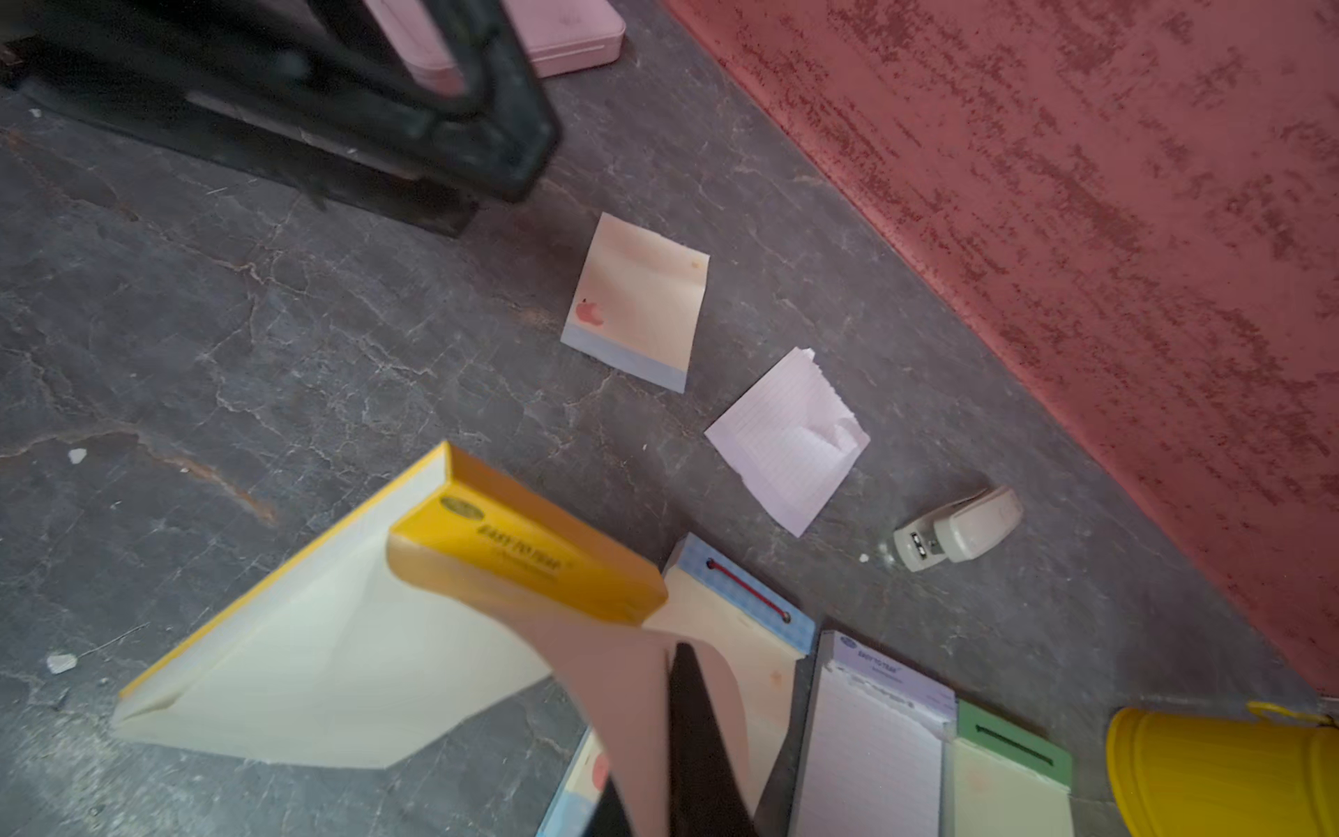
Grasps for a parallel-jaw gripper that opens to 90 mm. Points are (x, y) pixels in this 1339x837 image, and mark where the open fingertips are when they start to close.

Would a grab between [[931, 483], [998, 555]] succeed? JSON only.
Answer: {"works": true}

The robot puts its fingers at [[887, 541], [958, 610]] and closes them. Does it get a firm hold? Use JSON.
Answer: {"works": false, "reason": "slips"}

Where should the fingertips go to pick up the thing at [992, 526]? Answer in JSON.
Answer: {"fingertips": [[952, 478], [964, 580]]}

